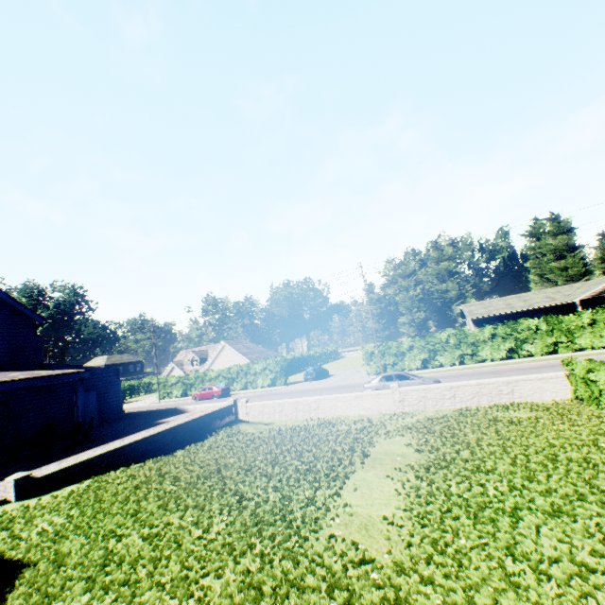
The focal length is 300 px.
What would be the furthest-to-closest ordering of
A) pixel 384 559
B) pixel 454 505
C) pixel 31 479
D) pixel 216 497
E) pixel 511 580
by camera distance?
1. pixel 31 479
2. pixel 216 497
3. pixel 454 505
4. pixel 384 559
5. pixel 511 580

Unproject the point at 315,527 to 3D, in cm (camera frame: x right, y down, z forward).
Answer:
(21, 363, 487)

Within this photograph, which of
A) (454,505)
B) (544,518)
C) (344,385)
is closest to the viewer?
(544,518)

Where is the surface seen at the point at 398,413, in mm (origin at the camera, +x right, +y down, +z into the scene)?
(4936, 5714, 15562)

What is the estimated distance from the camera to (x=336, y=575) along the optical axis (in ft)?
12.6

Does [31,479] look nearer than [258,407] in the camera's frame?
Yes

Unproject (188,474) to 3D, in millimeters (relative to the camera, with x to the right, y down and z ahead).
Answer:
(-3321, 5003, 8820)

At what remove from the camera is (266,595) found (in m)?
3.61

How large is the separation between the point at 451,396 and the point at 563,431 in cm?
715

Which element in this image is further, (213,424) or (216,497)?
(213,424)

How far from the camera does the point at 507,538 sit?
4043 millimetres

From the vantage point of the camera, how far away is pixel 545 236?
7419cm

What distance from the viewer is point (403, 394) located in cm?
1623

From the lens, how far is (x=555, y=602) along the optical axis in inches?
118

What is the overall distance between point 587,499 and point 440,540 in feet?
8.93

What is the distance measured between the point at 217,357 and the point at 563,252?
79.2 meters

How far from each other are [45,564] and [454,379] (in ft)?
79.0

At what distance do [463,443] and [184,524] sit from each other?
7389 millimetres

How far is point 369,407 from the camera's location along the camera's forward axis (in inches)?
666

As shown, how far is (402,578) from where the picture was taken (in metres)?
3.68

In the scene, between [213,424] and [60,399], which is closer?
[213,424]

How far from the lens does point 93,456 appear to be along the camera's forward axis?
10.6m

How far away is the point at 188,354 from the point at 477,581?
63.8 m
